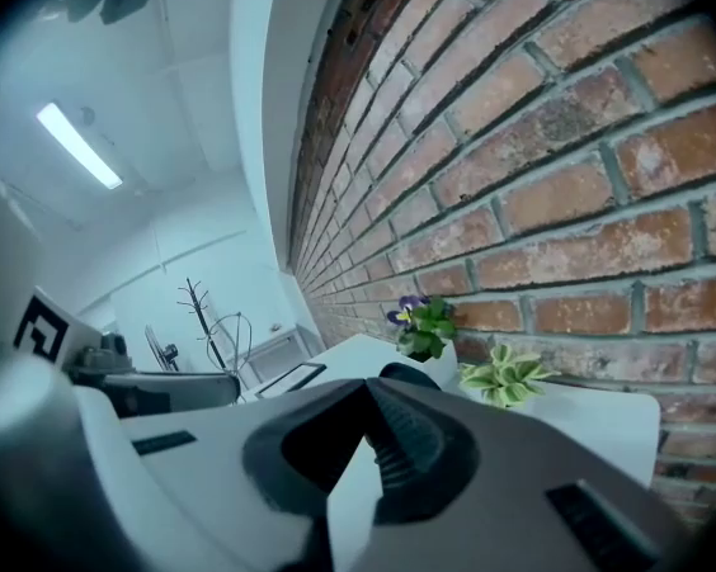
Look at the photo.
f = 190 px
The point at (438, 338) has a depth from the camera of 0.9 feet.
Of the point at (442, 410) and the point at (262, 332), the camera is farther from the point at (262, 332).
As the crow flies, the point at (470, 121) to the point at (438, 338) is 0.9 feet.
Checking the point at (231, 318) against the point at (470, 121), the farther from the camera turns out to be the point at (231, 318).
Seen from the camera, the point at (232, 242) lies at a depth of 7.4 feet.
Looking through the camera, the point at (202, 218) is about 7.0 feet away.
